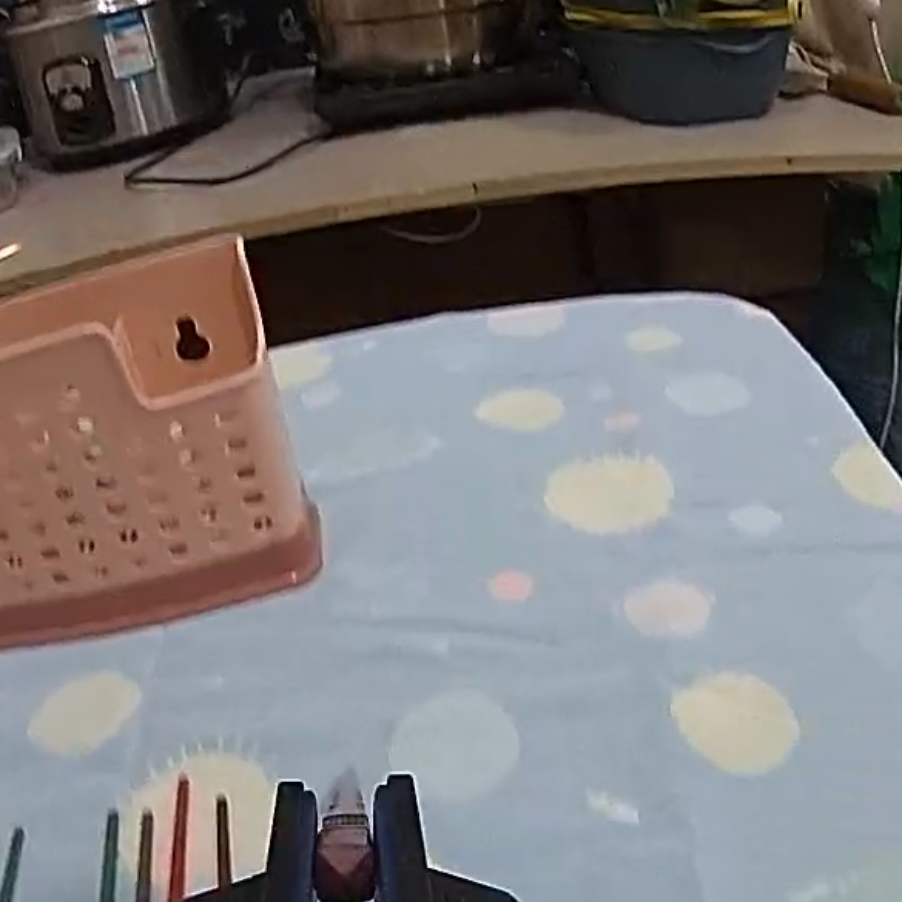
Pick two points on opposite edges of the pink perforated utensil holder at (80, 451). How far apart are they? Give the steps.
Actual span ~ 16.0 cm
Opposite edges: (26, 291), (120, 630)
Apparent span = sqrt((120 - 26)**2 + (630 - 291)**2) = 352 px
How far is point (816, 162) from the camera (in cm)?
70.5
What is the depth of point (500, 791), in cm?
32.3
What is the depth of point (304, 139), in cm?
90.3
